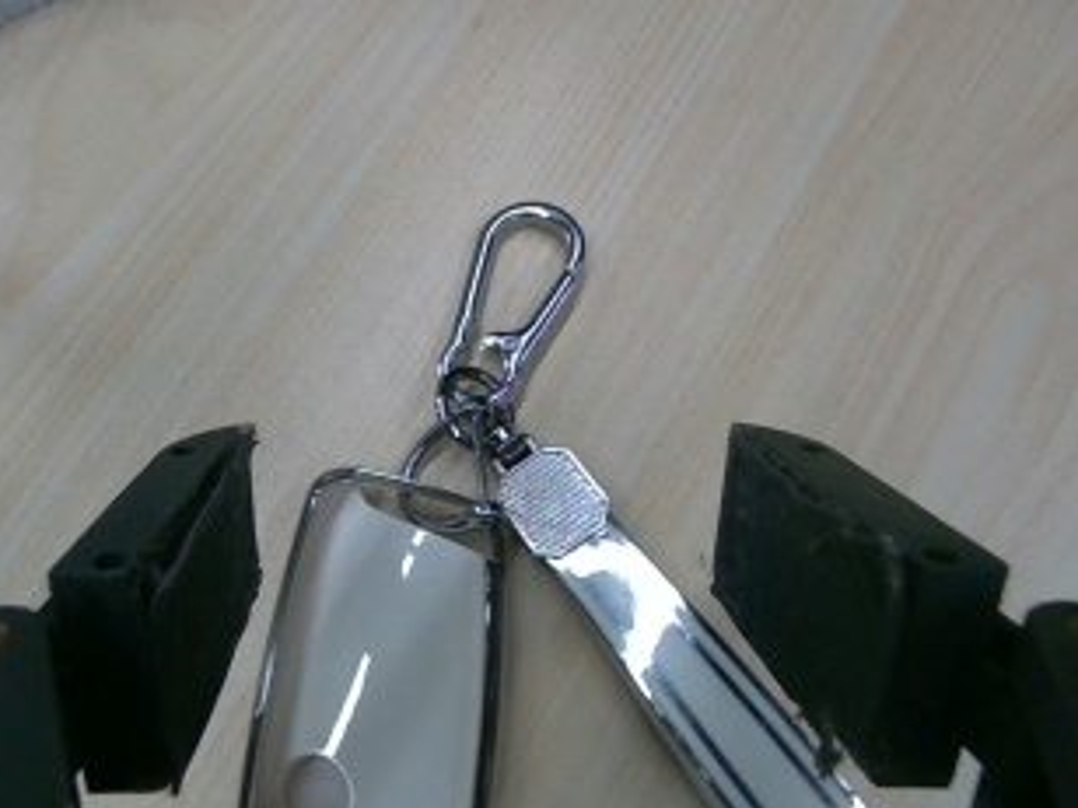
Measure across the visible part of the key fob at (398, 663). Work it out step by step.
Real size ≈ 4.0 cm
Endpoints: (266, 648), (495, 674)
Size in pixels = sqrt((495 - 266)^2 + (674 - 648)^2) = 230 px
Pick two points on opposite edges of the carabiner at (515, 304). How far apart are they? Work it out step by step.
Real size ≈ 1.9 cm
Endpoints: (467, 288), (557, 318)
Size in pixels = sqrt((557 - 467)^2 + (318 - 288)^2) = 95 px
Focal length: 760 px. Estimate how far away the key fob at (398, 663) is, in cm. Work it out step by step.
Depth = focal length * real size / size in pixels = 760 * 4.0 / 230 = 13.2 cm
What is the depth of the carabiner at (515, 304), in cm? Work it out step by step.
Depth = focal length * real size / size in pixels = 760 * 1.9 / 95 = 15.2 cm
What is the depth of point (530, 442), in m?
0.141
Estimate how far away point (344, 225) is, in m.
0.163
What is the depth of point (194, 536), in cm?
7.9
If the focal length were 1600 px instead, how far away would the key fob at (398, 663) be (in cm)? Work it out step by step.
Depth = focal length * real size / size in pixels = 1600 * 4.0 / 230 = 27.8 cm
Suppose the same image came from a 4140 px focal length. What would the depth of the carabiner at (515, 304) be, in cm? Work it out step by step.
Depth = focal length * real size / size in pixels = 4140 * 1.9 / 95 = 82.8 cm
